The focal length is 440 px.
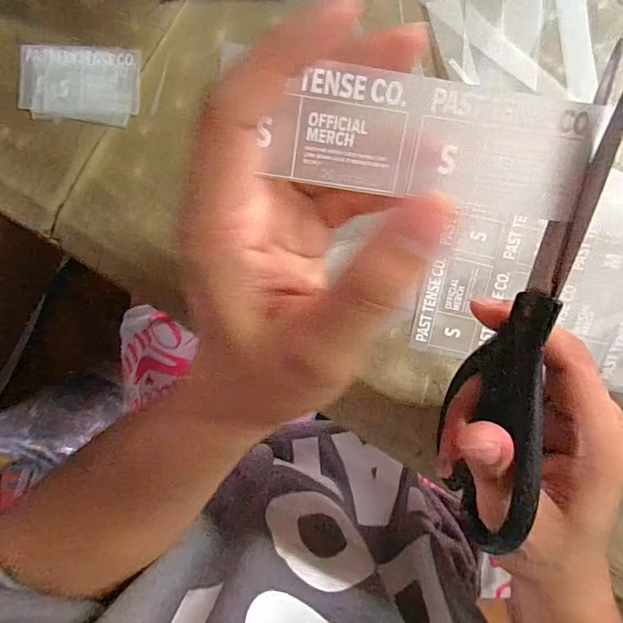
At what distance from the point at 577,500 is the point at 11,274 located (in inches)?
37.67

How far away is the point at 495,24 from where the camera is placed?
0.237 m

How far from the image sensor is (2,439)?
72.2cm

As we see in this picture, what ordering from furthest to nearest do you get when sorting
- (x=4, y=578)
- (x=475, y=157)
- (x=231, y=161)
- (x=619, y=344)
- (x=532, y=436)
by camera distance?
(x=619, y=344) → (x=4, y=578) → (x=532, y=436) → (x=475, y=157) → (x=231, y=161)

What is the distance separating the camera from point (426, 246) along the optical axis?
0.109m

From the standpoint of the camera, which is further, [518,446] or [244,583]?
[244,583]

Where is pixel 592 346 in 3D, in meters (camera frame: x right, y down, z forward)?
(0.170, 0.019, 0.264)

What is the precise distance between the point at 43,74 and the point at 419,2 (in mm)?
224

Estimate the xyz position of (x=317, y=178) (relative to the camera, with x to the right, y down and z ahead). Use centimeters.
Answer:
(0.2, -4.5, 14.1)

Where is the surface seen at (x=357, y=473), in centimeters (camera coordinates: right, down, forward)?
(4.2, 13.6, 40.8)

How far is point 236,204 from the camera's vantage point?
0.123 m

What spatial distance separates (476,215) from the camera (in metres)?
0.248

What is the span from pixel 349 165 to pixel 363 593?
0.266 metres

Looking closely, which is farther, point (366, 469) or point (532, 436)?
point (366, 469)

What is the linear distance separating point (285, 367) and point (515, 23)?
24.9 cm

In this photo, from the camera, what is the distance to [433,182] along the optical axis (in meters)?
0.141

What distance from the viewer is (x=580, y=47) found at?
0.787 ft

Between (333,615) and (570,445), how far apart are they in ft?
0.578

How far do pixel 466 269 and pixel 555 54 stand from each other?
0.139 meters

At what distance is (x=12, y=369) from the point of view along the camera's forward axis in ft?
3.264

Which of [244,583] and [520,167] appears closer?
[520,167]

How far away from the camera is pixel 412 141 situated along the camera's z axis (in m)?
0.136

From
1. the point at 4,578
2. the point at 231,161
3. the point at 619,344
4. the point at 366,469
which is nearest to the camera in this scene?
the point at 231,161
